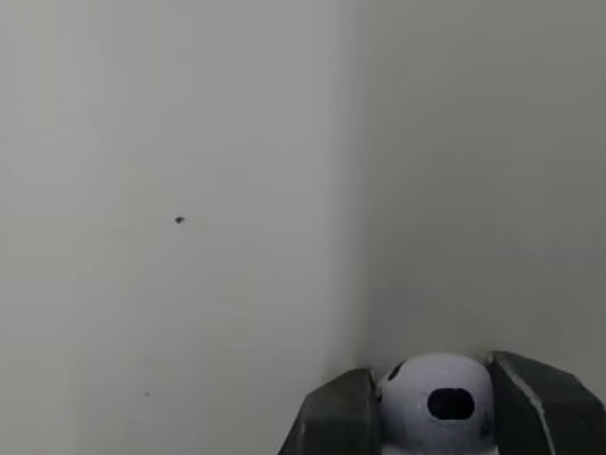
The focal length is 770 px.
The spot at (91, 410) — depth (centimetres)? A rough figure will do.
10 centimetres

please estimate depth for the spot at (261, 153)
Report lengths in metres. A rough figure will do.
0.09 metres

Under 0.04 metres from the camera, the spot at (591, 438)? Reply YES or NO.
NO

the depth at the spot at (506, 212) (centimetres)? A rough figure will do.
9 centimetres

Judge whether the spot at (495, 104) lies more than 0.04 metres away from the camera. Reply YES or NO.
YES

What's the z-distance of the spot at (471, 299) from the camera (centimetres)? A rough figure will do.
10 centimetres

